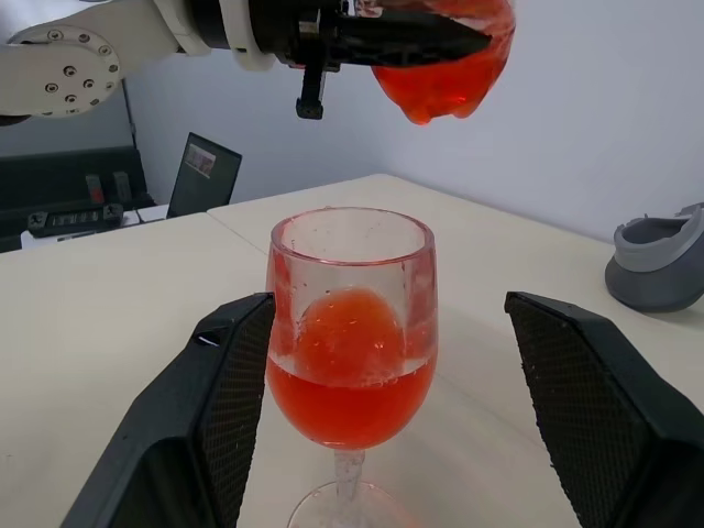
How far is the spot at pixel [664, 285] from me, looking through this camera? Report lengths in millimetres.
It's 428 mm away.
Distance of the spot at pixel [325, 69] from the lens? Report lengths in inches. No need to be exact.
About 8 in from the camera.
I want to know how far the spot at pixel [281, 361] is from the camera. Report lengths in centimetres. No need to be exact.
It's roughly 16 cm from the lens.
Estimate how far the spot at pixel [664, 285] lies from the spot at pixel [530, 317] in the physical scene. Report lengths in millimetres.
That's roughly 439 mm.
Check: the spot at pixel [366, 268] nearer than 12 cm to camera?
no
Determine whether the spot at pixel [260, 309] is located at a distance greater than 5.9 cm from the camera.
yes
